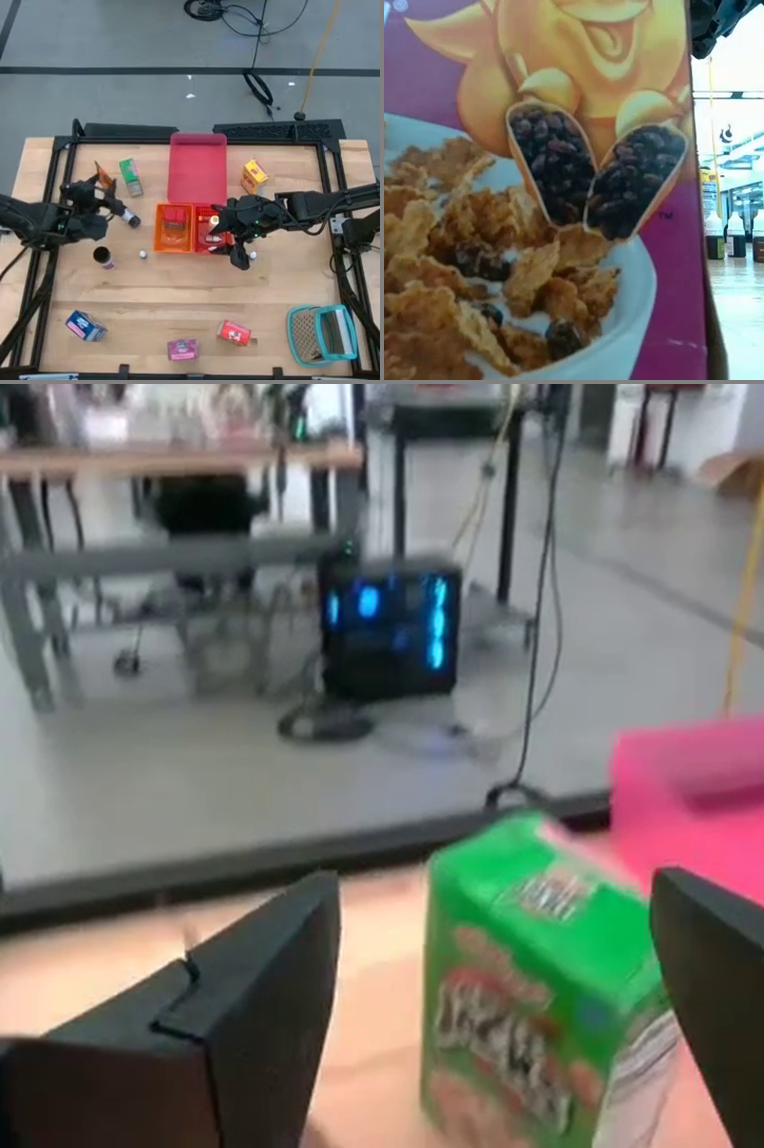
What's the z-distance of the point at (217, 512) from the camera (centimetres)? Format: JSON
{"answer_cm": 259}

What's the z-distance of the point at (11, 563) from the camera (centimetres)? Format: JSON
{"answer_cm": 239}

What's the z-distance of the point at (431, 937) from the camera (centimetres)? Format: JSON
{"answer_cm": 22}

What's the z-distance of the point at (370, 1051) from the camera (centimetres)? Format: JSON
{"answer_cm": 28}

What's the z-distance of the point at (132, 858) from the camera (centimetres)? Format: JSON
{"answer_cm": 173}

What's the z-distance of the small green cardboard box near (539, 1002) from the camera (centimetres)? Format: JSON
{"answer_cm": 18}

How far is the point at (132, 620) from me, looking through this camera (centimetres)? Format: JSON
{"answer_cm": 282}

